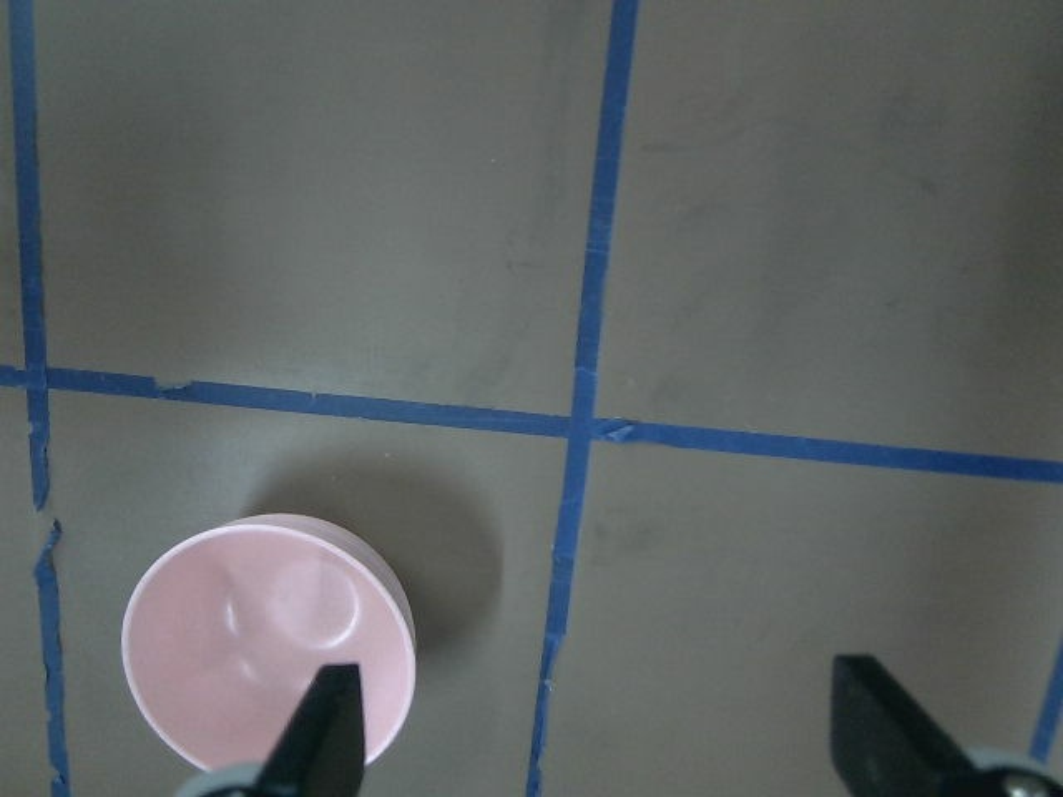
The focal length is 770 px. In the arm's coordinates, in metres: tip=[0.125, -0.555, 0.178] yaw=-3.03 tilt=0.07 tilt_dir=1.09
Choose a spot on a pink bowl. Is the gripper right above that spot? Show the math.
Pink bowl: at (263, 598)
Spot straight below the gripper: (581, 465)
Gap right in the picture ≈ -0.148 m
Gap up in the picture ≈ -0.061 m
Picture right, in the arm's axes = (cos(yaw), sin(yaw)) = (cos(-3.03), sin(-3.03)) = (-0.994, -0.111)
Picture up, in the arm's axes = (-sin(yaw), cos(yaw)) = (0.111, -0.994)
Move = gap right * picture right + gap up * picture up = -0.148 * (-0.994, -0.111) + (-0.061) * (0.111, -0.994) = (0.140, 0.077) m
Target = tip + move = (0.125, -0.555) + (0.140, 0.077) = (0.265, -0.478) m
Length of the move = sqrt(0.140^2 + 0.077^2) = 0.160 m
Lined up (within 0.02 m)? 0.160 >= 0.02, so no
